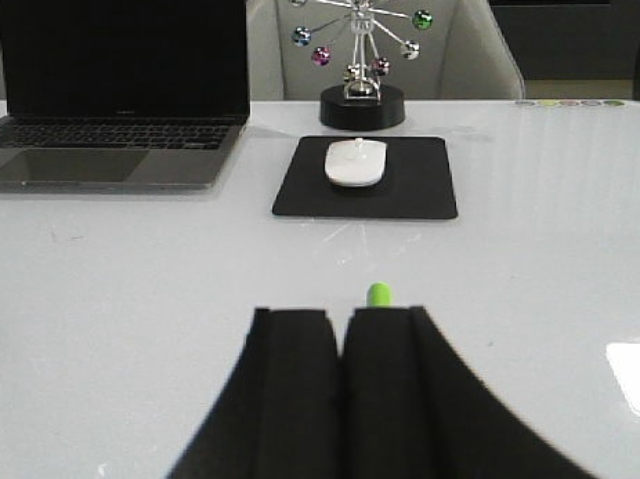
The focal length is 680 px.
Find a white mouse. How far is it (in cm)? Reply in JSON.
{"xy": [357, 160], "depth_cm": 65.2}
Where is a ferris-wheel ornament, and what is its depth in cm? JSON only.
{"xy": [360, 26], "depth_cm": 79.2}
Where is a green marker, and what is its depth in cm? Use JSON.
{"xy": [376, 294], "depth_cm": 45.2}
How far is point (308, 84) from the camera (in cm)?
109.3
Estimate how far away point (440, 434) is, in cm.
8.3
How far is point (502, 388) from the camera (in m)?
0.388
